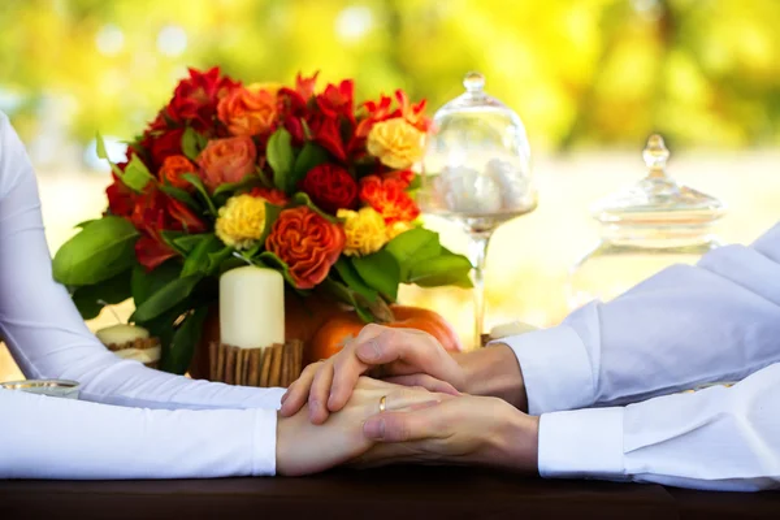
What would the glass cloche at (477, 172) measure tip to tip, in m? about 0.30 metres
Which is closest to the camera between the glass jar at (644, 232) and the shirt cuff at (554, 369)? the shirt cuff
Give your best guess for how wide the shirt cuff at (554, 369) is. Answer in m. about 0.09 metres
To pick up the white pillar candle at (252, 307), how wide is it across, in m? about 0.07 metres
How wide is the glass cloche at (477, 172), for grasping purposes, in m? about 0.12 metres
